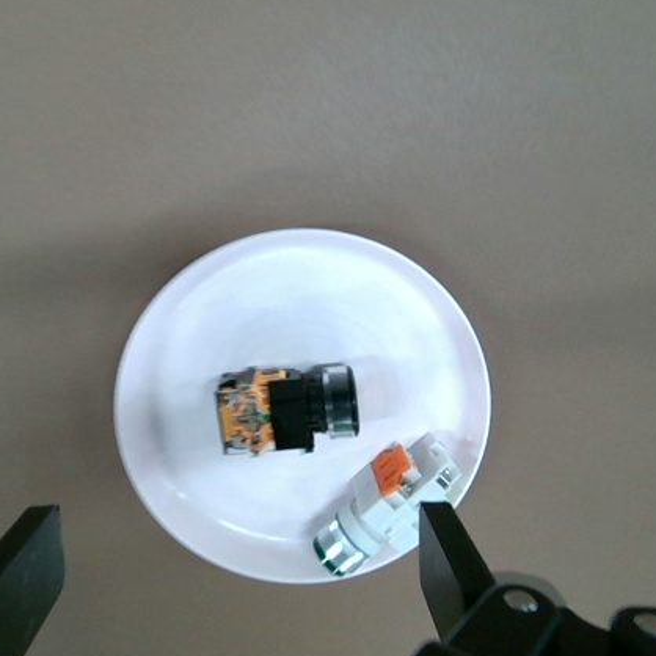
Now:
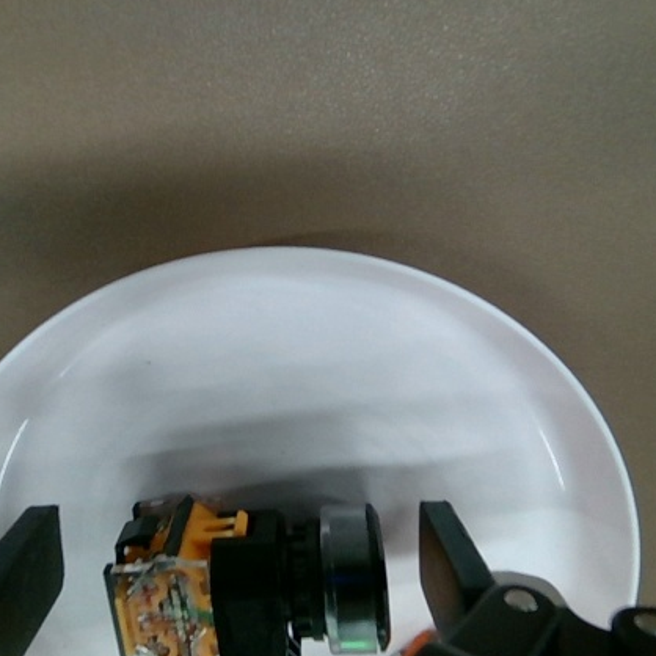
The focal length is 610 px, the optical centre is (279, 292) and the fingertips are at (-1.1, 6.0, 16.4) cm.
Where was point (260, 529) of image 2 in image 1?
[292, 376]
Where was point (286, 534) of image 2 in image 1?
[305, 380]
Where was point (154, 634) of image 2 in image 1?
[240, 428]
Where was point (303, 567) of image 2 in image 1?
[314, 392]
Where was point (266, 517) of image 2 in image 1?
[294, 372]
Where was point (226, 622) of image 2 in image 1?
[277, 418]
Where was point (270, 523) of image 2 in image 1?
[297, 374]
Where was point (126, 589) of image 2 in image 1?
[225, 404]
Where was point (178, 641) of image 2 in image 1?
[252, 430]
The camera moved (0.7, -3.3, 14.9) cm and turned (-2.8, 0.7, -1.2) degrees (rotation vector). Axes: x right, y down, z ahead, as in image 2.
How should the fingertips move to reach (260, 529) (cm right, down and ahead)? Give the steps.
Match in image 1: (292, 376)
Lens distortion: small
Corrected for the turn = (292, 376) rotated by (2.8, -0.7, 1.2) degrees = (283, 346)
Parallax in y = 346 − 529 = -183 px
Pixels from centre = 346 − 292 = 54 px
Depth = (focal length × move down − pixels from centre × move ahead) / parallax = (610 × (-3.3) − 54 × 14.9) / (-183) = (-2013 − 804.6) / (-183) = -2817.6 / (-183) = 15.4 cm
Right of the camera = (x − centre x) × depth / focal length = (260 − 279) × 15.4 / 610 = -0.5 cm
Down from the camera = (y − centre y) × depth / focal length = (529 − 292) × 15.4 / 610 = 6.0 cm
From the fingertips = (right, down, depth) − fingertips = (-0.5, 6.0, 15.4) − (-1.1, 6.0, 16.4) = (0.6, 0.0, -1.0) cm
Would closing now pinch that exact spot? yes
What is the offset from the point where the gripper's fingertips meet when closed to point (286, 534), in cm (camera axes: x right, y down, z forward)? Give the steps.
Match in image 1: (305, 380)
Lens distortion: small
Corrected for the turn = (305, 380) rotated by (2.8, -0.7, 1.2) degrees = (296, 350)
Parallax in y = 350 − 534 = -184 px
Pixels from centre = 350 − 292 = 58 px
Depth = (focal length × move down − pixels from centre × move ahead) / parallax = (610 × (-3.3) − 58 × 14.9) / (-184) = (-2013 − 864.2) / (-184) = -2877.2 / (-184) = 15.6 cm
Right of the camera = (x − centre x) × depth / focal length = (286 − 279) × 15.6 / 610 = 0.2 cm
Down from the camera = (y − centre y) × depth / focal length = (534 − 292) × 15.6 / 610 = 6.2 cm
From the fingertips = (right, down, depth) − fingertips = (0.2, 6.2, 15.6) − (-1.1, 6.0, 16.4) = (1.3, 0.2, -0.8) cm
Would closing now pinch that exact spot? yes
